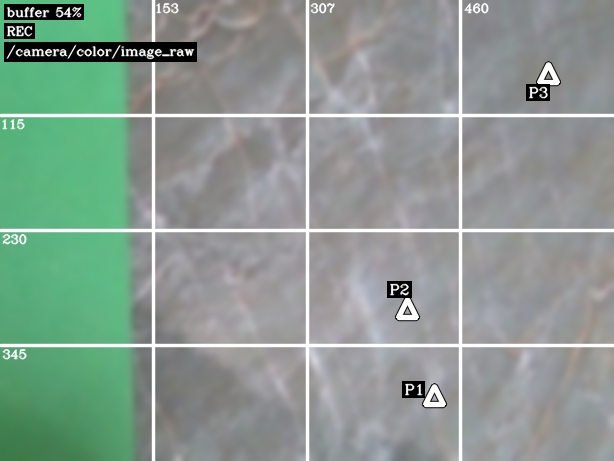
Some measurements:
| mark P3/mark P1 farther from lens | Mark P3 |
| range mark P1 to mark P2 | 2 centimetres |
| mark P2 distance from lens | 13 centimetres |
